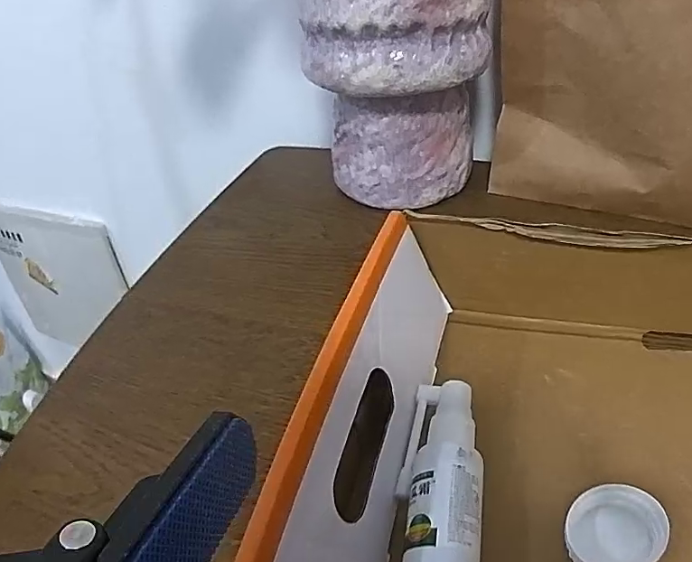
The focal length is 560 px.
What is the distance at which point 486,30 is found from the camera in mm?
338

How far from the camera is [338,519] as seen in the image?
18.2 centimetres

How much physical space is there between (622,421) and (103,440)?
26.5 cm

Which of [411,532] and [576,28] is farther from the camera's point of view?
[576,28]

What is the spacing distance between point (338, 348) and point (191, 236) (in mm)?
245

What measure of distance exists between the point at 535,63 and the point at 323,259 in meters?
0.197

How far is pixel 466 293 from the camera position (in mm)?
289

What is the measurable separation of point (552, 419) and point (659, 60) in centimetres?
23.6

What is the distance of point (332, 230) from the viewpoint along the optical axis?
392mm

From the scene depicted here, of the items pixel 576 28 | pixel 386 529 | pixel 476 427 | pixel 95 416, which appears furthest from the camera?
pixel 576 28

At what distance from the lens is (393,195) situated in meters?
0.390

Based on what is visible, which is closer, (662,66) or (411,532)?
(411,532)

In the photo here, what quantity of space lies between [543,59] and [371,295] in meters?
0.228

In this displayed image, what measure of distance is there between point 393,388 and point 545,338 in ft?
0.323

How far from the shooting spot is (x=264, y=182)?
0.461 m

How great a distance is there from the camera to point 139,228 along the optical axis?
2.372 ft

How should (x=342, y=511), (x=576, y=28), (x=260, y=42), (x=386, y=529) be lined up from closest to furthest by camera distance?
(x=342, y=511), (x=386, y=529), (x=576, y=28), (x=260, y=42)

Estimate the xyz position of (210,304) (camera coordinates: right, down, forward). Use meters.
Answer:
(-0.087, 0.015, 0.346)

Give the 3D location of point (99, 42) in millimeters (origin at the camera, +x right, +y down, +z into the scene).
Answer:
(-301, -262, 560)

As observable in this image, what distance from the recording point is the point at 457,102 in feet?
1.201

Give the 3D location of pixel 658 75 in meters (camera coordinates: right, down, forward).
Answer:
(0.194, -0.133, 0.298)

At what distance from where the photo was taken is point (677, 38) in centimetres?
28.0

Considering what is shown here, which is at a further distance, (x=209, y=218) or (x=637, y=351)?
(x=209, y=218)
